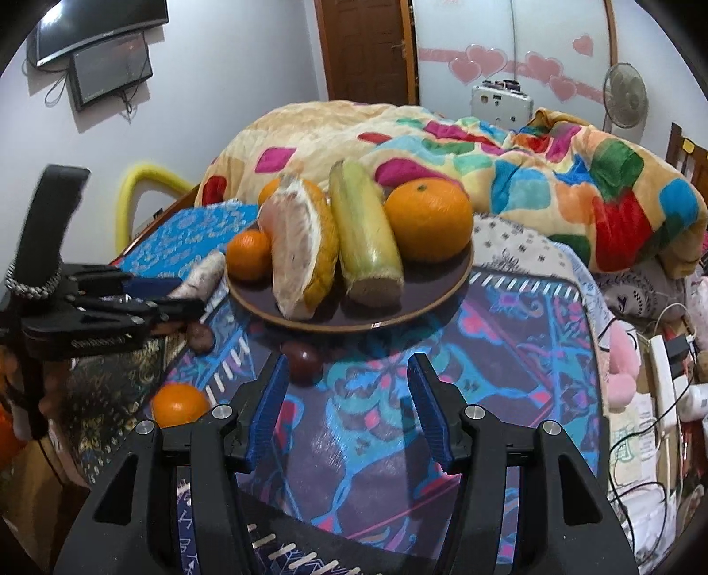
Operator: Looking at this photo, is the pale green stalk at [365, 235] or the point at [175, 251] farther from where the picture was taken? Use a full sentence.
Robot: From the camera's viewpoint, the farther of the pale green stalk at [365, 235] and the point at [175, 251] is the point at [175, 251].
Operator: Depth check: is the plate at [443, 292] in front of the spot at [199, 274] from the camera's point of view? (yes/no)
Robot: yes
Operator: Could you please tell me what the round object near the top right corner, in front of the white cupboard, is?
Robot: It is an electric fan.
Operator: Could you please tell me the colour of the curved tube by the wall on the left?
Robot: Yellow
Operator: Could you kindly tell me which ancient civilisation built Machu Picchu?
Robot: The Inca
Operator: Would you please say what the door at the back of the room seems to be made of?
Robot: It seems to be made of wood.
